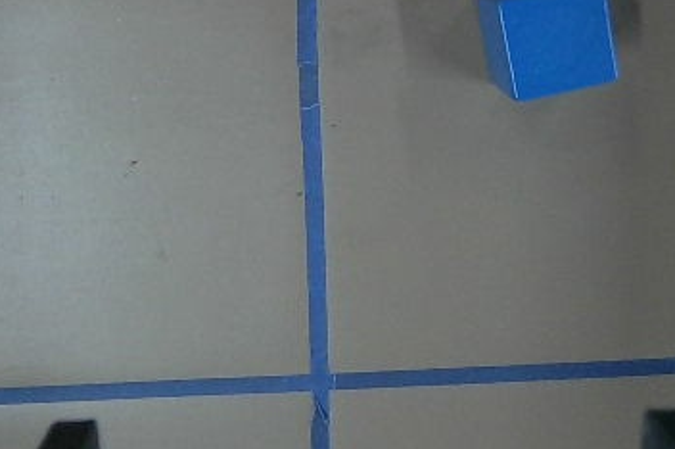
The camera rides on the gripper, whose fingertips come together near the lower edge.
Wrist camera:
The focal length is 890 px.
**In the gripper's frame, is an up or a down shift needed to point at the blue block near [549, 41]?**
up

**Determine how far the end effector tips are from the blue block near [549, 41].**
about 0.282 metres

